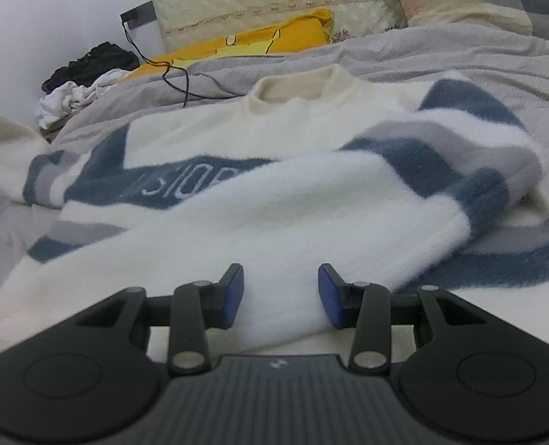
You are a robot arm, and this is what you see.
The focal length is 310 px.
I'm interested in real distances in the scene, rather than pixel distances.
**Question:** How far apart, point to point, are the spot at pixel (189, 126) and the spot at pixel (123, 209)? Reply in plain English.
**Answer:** Around 19.1 cm.

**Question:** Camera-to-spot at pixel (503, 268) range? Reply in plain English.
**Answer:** Looks like 14.2 cm.

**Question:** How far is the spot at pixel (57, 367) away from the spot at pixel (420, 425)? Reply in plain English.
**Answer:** The distance is about 7.1 cm.

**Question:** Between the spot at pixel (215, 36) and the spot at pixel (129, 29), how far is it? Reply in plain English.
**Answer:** Approximately 47.9 cm.

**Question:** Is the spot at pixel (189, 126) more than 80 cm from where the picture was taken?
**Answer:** No

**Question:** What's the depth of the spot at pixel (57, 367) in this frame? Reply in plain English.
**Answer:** 4.8 cm, roughly.

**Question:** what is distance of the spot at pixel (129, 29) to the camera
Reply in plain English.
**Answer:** Depth: 104.8 cm.

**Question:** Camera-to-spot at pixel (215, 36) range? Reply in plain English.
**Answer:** 93.5 cm or so.

